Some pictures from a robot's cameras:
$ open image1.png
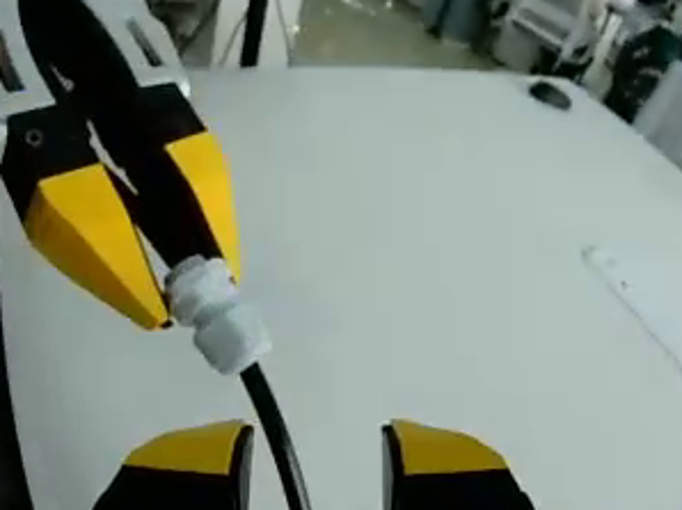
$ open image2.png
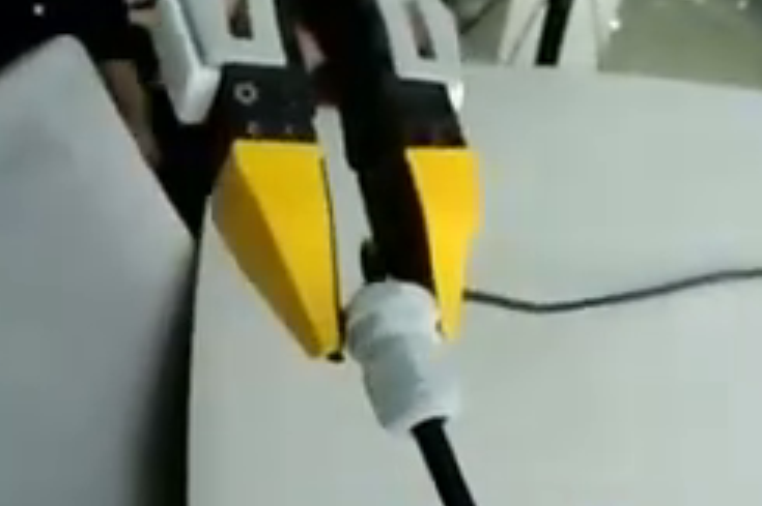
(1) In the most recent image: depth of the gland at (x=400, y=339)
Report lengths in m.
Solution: 0.134 metres
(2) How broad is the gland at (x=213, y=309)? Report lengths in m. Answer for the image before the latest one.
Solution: 0.016 metres
